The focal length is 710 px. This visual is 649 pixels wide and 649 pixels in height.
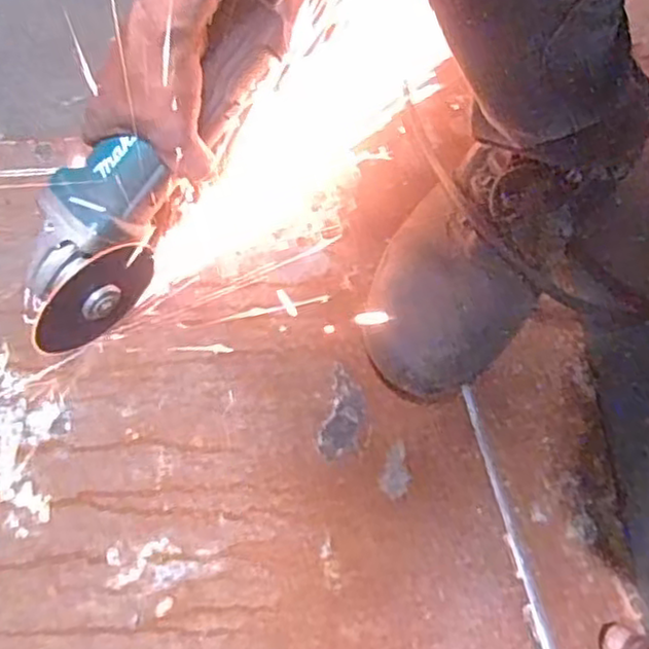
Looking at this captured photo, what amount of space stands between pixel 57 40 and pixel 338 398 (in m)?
0.442

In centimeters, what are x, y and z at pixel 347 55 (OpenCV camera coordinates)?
(1.9, -22.0, 55.3)

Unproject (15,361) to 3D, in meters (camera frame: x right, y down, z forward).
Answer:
(-0.242, 0.025, 0.566)

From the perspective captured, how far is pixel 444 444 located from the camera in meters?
0.553

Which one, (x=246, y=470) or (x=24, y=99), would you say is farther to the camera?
(x=24, y=99)

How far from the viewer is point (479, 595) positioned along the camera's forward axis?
53.4 centimetres

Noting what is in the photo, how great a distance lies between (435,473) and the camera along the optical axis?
54.9cm

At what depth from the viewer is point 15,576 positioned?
0.533 meters

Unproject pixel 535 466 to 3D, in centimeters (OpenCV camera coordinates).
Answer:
(14.9, 9.4, 55.2)

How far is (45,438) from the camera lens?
553 mm

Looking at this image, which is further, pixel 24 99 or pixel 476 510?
pixel 24 99

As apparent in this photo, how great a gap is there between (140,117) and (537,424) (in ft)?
1.181

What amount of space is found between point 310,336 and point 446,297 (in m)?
0.120

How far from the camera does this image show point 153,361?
0.564 meters

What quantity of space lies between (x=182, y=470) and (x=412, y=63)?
367 millimetres

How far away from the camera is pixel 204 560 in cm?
53.5

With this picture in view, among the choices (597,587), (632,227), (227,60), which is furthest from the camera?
(632,227)

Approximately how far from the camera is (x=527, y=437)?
1.827 feet

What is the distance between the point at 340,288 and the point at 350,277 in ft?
0.041

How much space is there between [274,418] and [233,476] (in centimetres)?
4.9

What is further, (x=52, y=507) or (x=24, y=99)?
(x=24, y=99)

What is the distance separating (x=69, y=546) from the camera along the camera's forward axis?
53.7 centimetres

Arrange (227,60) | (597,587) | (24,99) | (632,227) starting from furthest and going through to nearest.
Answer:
1. (24,99)
2. (632,227)
3. (597,587)
4. (227,60)
